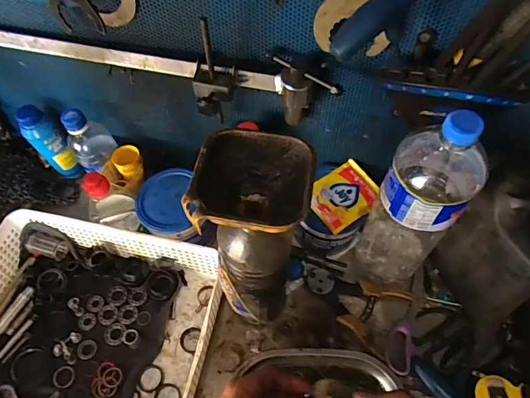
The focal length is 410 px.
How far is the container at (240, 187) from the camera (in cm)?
34.6
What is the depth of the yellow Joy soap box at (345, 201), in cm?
56.7
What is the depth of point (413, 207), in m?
0.445
